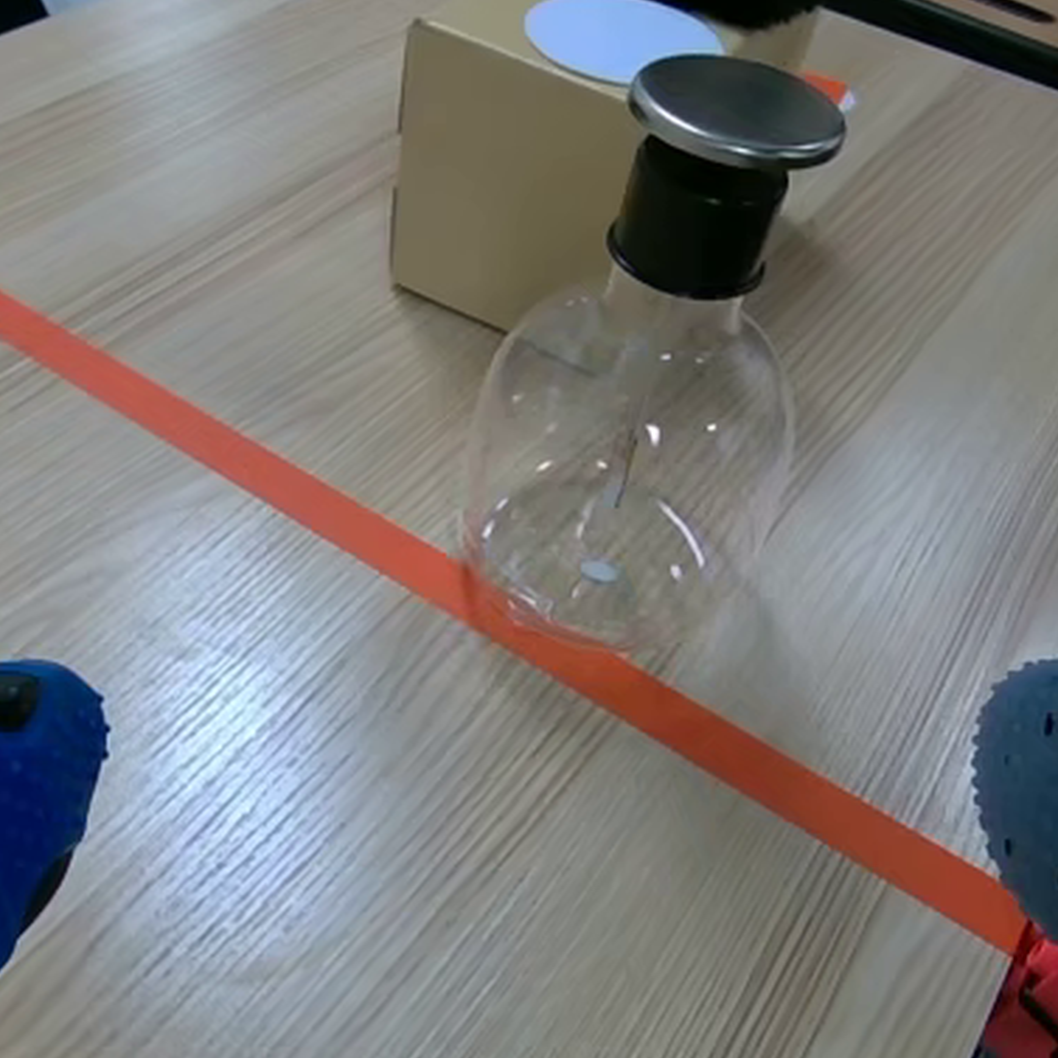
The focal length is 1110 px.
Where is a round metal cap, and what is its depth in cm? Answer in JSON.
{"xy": [731, 110], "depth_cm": 24.0}
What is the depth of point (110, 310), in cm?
42.0
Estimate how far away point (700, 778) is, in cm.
31.5
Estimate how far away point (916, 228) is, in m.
0.51
